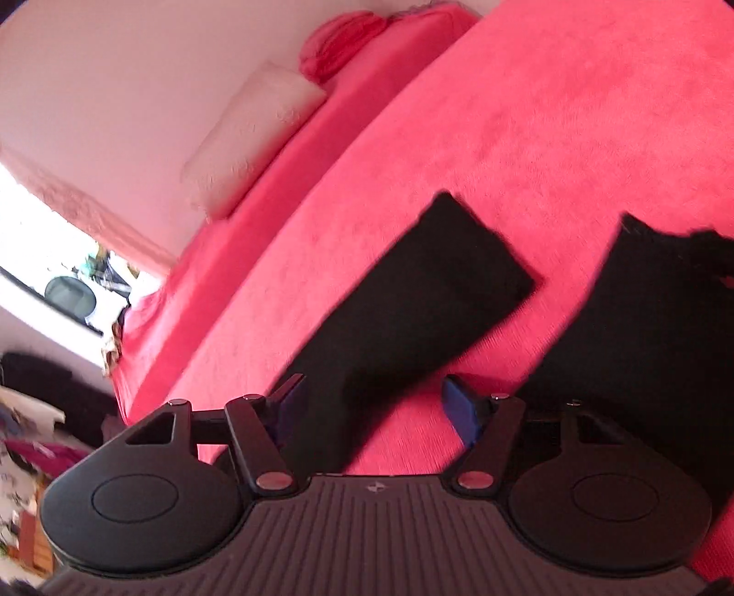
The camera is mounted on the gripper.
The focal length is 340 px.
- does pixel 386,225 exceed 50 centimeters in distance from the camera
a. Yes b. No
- b.
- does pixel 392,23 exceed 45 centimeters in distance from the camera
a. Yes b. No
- a.
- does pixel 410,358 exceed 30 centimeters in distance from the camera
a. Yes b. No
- b.
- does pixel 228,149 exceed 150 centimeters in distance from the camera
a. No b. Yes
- a.
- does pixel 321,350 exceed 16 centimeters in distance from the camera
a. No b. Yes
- b.
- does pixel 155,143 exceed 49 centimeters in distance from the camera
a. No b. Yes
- b.
